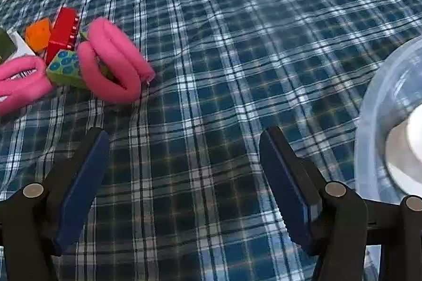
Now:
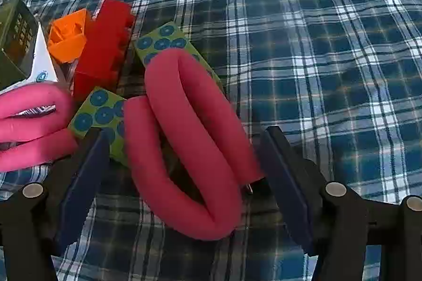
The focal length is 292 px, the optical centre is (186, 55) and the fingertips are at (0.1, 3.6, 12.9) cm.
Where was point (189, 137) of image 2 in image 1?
[112, 57]
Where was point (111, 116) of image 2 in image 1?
[70, 61]
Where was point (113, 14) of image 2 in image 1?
[66, 15]
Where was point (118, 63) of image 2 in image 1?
[72, 40]
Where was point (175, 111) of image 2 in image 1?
[104, 46]
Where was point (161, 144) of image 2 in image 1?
[98, 64]
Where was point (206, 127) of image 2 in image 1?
[121, 51]
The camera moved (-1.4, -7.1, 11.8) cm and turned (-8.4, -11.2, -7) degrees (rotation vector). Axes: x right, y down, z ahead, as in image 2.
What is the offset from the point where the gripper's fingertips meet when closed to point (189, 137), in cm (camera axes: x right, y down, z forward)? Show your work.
Same point in image 1: (112, 57)
Lens distortion: small
Without the rotation = (112, 57) rotated by (8.4, 11.2, 7) degrees = (173, 9)
Shift in y = 9 - 137 = -128 px
Pixels from centre = 9 - 55 = -46 px
Depth = (focal length * move down - pixels from centre * move ahead) / shift = (292 * (-7.1) - (-46) * 11.8) / (-128) = (-2073.2 - (-542.8)) / (-128) = -1530.4 / (-128) = 12.0 cm
Right of the camera = (x - centre x) * depth / focal length = (189 - 186) * 12.0 / 292 = 0.1 cm
Down from the camera = (y - centre y) * depth / focal length = (137 - 55) * 12.0 / 292 = 3.4 cm
From the fingertips = (right, down, depth) - fingertips = (0.1, 3.4, 12.0) - (0.1, 3.6, 12.9) = (0.0, -0.2, -0.9) cm
Between the fingers? yes
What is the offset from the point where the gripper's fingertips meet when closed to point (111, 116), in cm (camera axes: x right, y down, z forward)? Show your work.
Same point in image 1: (70, 61)
Lens distortion: small
Without the rotation = (70, 61) rotated by (8.4, 11.2, 7) degrees = (134, 9)
Shift in y = 9 - 116 = -107 px
Pixels from centre = 9 - 55 = -46 px
Depth = (focal length * move down - pixels from centre * move ahead) / shift = (292 * (-7.1) - (-46) * 11.8) / (-107) = (-2073.2 - (-542.8)) / (-107) = -1530.4 / (-107) = 14.3 cm
Right of the camera: about -3.8 cm
Down from the camera: about 3.1 cm
From the fingertips = (right, down, depth) - fingertips = (-3.8, 3.1, 14.3) - (0.1, 3.6, 12.9) = (-3.9, -0.5, 1.4) cm
Between the fingers? maybe
